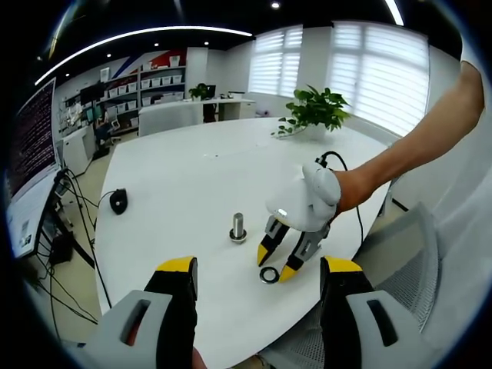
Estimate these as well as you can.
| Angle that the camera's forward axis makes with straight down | 56 deg |
